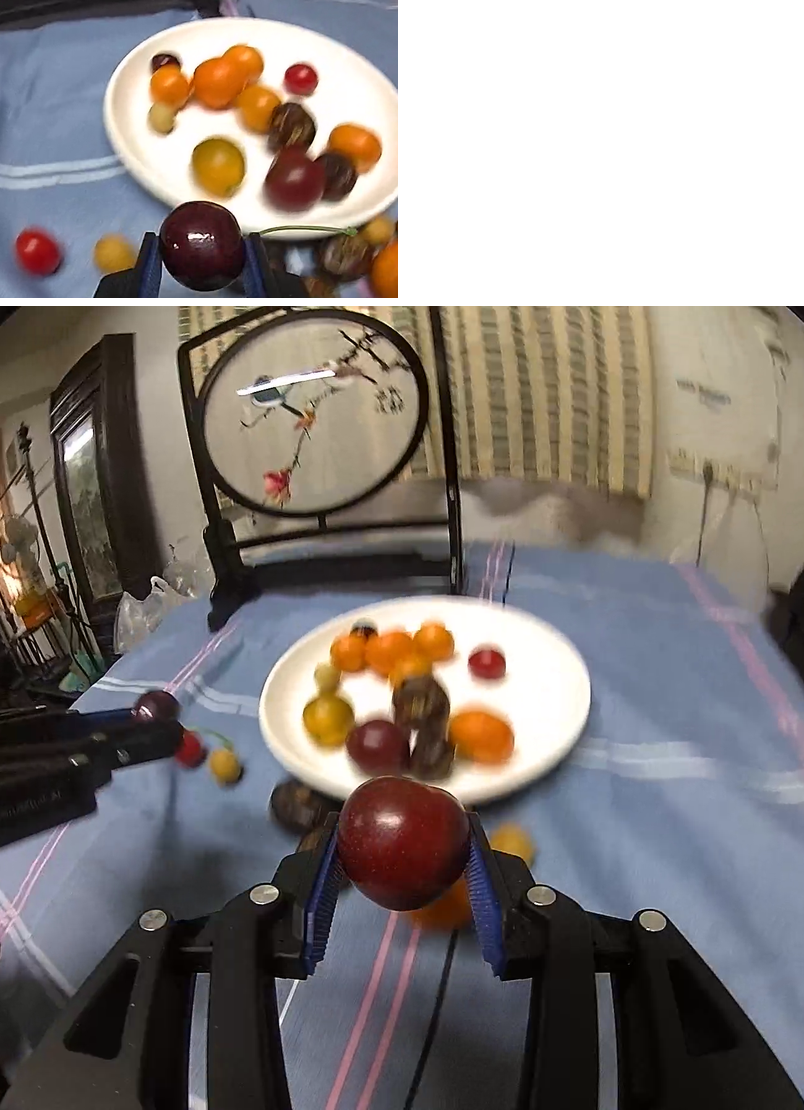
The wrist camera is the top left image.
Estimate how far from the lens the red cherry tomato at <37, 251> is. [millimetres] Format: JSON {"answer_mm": 197}
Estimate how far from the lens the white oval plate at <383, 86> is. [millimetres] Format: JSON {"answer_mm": 309}
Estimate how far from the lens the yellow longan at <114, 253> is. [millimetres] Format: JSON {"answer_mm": 204}
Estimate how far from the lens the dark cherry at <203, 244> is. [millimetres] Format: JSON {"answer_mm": 108}
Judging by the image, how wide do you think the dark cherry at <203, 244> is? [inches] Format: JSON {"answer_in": 1.0}
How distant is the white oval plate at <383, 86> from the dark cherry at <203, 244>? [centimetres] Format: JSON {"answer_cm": 28.0}
